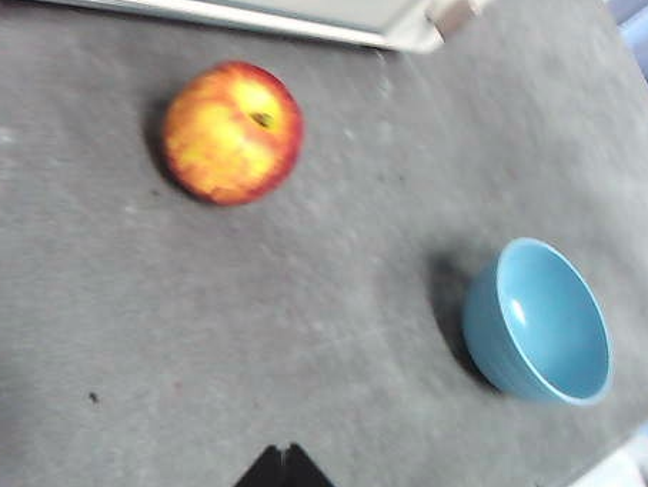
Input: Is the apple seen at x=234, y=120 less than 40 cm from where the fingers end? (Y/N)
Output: Y
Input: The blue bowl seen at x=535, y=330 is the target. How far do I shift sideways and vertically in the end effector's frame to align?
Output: Right: 19.4 cm and down: 12.4 cm
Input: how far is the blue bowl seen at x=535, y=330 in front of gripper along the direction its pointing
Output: 36.2 cm
